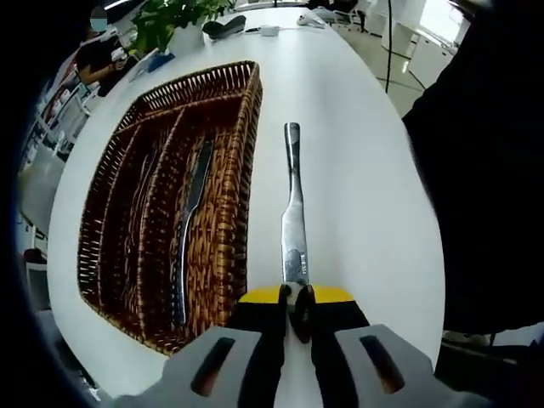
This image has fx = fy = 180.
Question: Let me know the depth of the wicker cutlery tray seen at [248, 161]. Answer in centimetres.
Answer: About 17.4 cm from the camera.

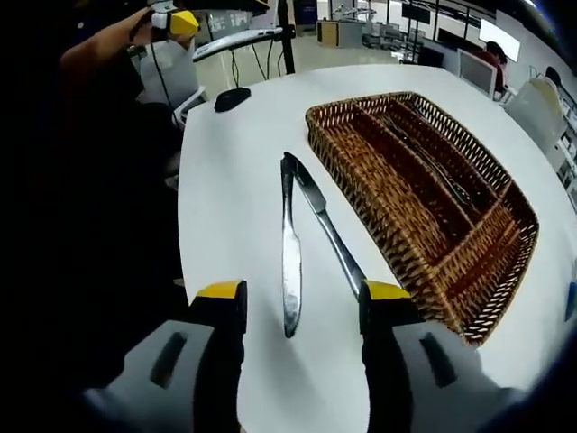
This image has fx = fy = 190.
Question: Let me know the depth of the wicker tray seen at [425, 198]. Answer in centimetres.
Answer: About 19.6 cm from the camera.

